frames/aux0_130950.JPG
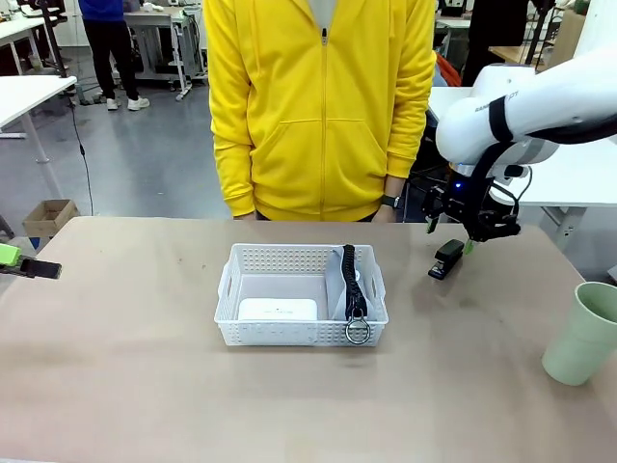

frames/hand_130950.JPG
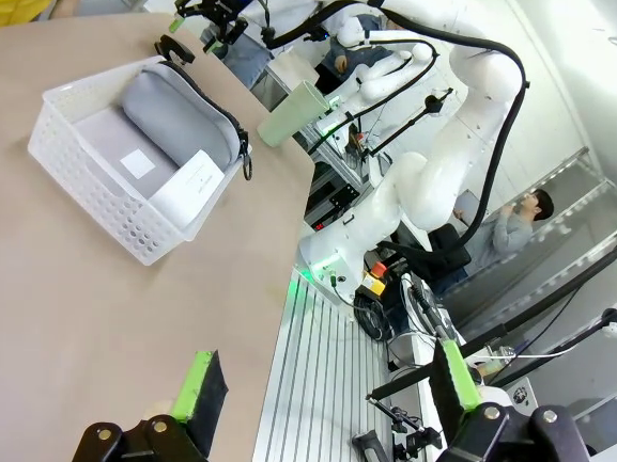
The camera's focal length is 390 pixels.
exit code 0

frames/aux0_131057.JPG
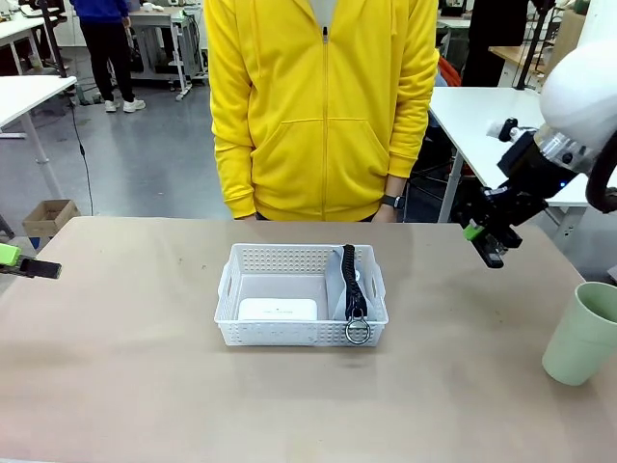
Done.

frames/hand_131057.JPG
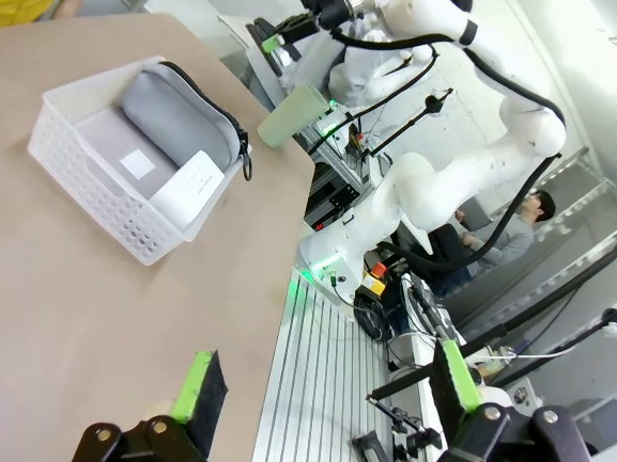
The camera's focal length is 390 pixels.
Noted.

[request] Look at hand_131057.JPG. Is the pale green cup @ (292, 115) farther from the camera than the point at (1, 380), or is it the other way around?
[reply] pale green cup @ (292, 115)
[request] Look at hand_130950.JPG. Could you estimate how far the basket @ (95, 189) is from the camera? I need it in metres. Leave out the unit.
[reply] 0.35
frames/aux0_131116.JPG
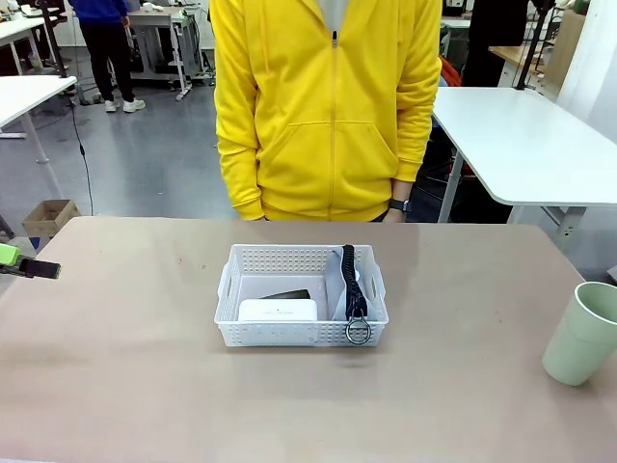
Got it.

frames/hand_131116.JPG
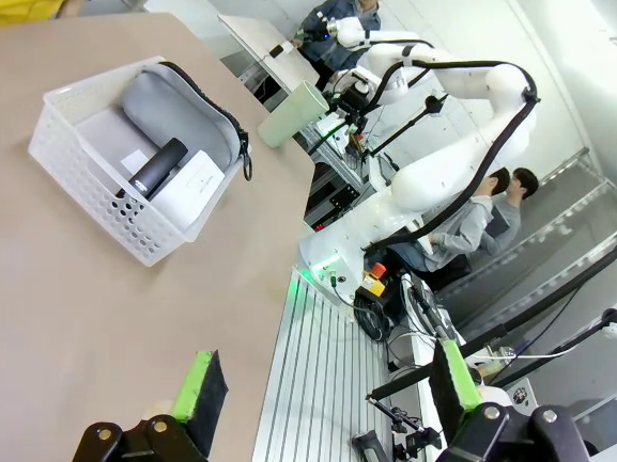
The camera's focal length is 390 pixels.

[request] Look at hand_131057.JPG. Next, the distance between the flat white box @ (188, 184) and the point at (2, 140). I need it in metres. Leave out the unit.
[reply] 0.22
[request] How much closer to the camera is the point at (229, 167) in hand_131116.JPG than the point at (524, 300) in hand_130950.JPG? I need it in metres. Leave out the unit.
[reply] 1.93
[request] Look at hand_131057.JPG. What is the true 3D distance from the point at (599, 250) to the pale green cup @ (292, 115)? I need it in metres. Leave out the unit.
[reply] 2.50
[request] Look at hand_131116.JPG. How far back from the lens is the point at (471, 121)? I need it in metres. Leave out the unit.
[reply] 2.59
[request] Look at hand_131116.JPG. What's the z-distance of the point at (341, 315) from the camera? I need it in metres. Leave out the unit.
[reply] 1.02
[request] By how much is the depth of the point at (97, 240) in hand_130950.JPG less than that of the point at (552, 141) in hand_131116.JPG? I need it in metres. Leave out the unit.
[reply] 2.15
